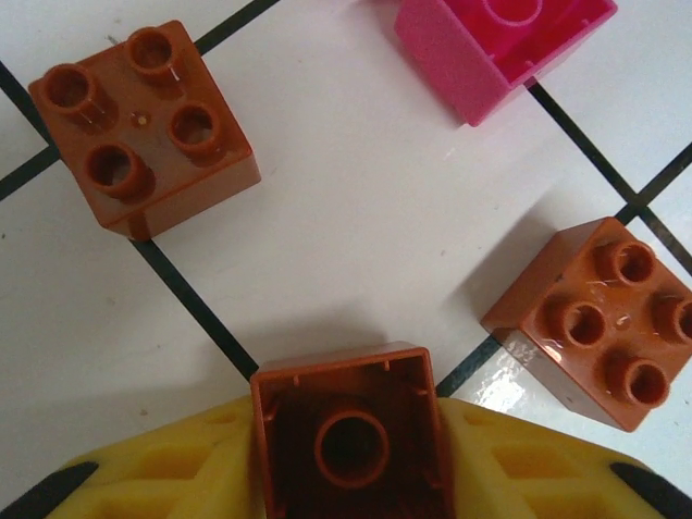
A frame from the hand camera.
[request] Estimate the distance from the camera to pixel (395, 356). [m] Roughly is fine.
[reply] The distance between the camera and pixel (395, 356) comes out to 0.08 m.
[request] Say the depth of pixel (560, 29). [m] Roughly is fine.
[reply] From the look of it, pixel (560, 29) is 0.09 m from the camera.
[request] what is distance between the orange-brown lego at (341, 395) and pixel (560, 29)
[m] Roughly is fine.
[reply] The direct distance between the orange-brown lego at (341, 395) and pixel (560, 29) works out to 0.09 m.
[request] Which sits closer to the camera, pixel (223, 29) or pixel (261, 448), in this frame?
[reply] Pixel (223, 29) and pixel (261, 448) differ in depth, and the closer of them is pixel (261, 448).
[request] Estimate the camera's range to the orange-brown lego at (341, 395). [m] Roughly is fine.
[reply] The distance between the camera and the orange-brown lego at (341, 395) comes out to 0.09 m.
[request] quick q: pixel (136, 392) farther from cam than pixel (615, 28)? (yes/no)
[reply] No.
[request] Where along the depth axis is pixel (652, 131), counting from the camera, in m? Roughly is fine.
[reply] Pixel (652, 131) sits 0.11 m from the camera.
[request] how far is it pixel (223, 29) to pixel (136, 392)
[m] Roughly is fine.
[reply] The 3D distance between pixel (223, 29) and pixel (136, 392) comes to 0.09 m.
